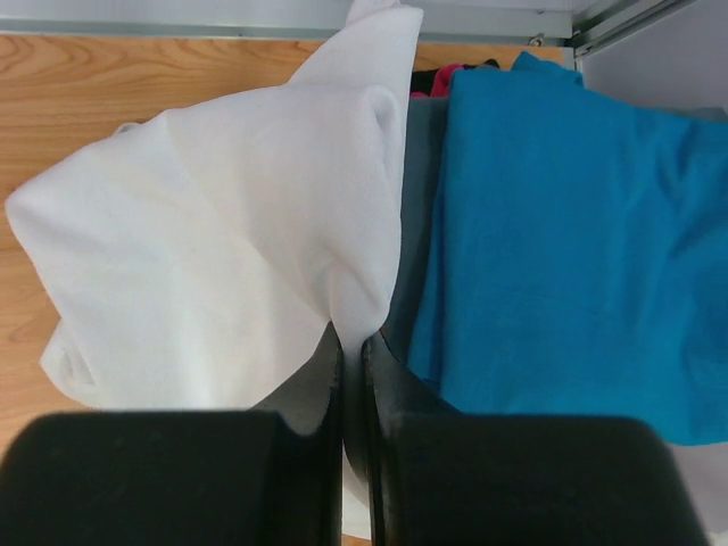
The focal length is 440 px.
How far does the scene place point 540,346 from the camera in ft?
0.776

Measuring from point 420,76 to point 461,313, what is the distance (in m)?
0.178

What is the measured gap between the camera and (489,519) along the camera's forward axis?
0.094 feet

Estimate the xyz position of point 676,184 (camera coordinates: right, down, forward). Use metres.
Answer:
(0.189, -0.051, 0.259)

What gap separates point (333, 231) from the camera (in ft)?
0.463

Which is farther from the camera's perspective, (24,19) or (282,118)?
(24,19)

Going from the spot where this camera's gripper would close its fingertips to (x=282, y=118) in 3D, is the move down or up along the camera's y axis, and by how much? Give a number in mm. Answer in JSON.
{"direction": "up", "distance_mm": 71}

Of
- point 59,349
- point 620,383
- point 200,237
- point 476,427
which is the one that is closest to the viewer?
point 476,427

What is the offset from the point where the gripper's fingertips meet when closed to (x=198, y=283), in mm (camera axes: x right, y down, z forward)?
(-63, -15, 26)

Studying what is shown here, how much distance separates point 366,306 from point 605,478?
102 mm

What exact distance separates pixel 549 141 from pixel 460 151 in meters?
0.054

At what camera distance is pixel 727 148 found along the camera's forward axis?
25.4 cm

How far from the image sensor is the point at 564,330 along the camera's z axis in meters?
0.240

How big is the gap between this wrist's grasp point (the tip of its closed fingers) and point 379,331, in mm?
21

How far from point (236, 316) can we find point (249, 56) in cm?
19.5

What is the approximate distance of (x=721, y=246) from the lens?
257mm

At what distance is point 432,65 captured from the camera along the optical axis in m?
0.329

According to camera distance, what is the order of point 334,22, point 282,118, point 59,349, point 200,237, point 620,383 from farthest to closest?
point 334,22, point 620,383, point 59,349, point 200,237, point 282,118

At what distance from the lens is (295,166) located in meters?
0.147

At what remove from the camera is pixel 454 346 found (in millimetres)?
229

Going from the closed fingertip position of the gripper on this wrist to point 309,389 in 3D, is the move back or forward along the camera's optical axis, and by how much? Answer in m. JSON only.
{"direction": "back", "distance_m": 0.062}

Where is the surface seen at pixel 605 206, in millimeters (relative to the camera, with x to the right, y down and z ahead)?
(141, -37, 249)

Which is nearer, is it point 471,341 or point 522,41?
point 471,341

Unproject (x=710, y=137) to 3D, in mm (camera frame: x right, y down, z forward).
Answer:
(208, -79, 257)

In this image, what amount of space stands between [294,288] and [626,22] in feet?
1.245

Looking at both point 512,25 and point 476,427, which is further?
point 512,25

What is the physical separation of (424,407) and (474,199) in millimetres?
172
